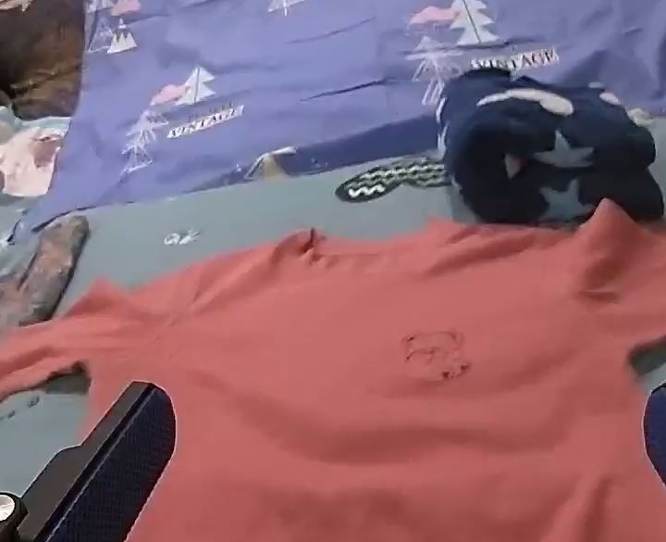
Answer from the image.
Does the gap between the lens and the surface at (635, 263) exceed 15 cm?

Yes

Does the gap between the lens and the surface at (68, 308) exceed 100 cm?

No

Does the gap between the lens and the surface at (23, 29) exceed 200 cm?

No

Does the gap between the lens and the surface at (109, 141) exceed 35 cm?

Yes

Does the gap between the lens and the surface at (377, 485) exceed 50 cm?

No

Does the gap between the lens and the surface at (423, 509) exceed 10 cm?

Yes

